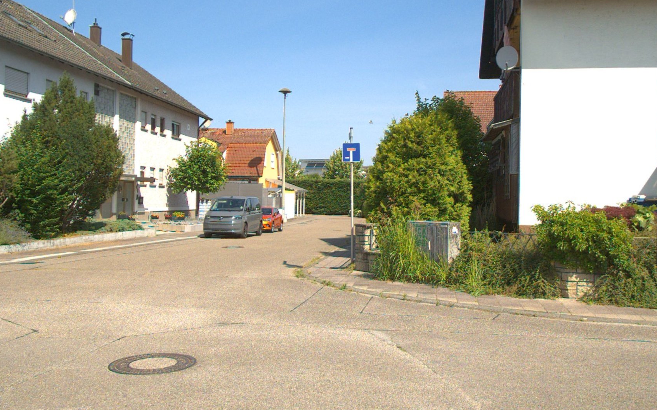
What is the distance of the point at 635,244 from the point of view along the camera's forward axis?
10.1 metres

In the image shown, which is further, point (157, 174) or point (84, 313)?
point (157, 174)

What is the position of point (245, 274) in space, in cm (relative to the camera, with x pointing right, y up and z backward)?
(-178, -143, -1350)

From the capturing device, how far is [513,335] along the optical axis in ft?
24.6

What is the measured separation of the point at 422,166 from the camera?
17153 millimetres

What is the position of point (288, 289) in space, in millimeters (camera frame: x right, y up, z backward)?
(-712, -1425, -11126)

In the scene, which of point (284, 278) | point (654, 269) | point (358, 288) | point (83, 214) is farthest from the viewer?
point (83, 214)

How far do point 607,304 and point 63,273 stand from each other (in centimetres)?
1050

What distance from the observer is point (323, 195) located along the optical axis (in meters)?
76.3

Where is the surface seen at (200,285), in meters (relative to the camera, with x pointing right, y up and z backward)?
(-2.36, -1.41, -11.55)

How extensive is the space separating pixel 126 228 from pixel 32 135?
5503 millimetres

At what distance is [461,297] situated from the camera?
9946 millimetres

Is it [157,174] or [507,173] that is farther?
[157,174]

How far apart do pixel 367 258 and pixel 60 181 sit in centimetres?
1163

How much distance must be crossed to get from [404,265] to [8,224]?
12.3m

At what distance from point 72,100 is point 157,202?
14037mm

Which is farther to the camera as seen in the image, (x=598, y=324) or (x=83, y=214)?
(x=83, y=214)

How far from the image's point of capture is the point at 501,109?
20163 mm

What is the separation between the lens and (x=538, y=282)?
394 inches

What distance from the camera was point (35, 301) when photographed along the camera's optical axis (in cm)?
945

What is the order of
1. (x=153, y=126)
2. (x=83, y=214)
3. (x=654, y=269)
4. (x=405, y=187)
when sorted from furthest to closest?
(x=153, y=126)
(x=83, y=214)
(x=405, y=187)
(x=654, y=269)

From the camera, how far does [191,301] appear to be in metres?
9.68

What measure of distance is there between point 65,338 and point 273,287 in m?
4.80
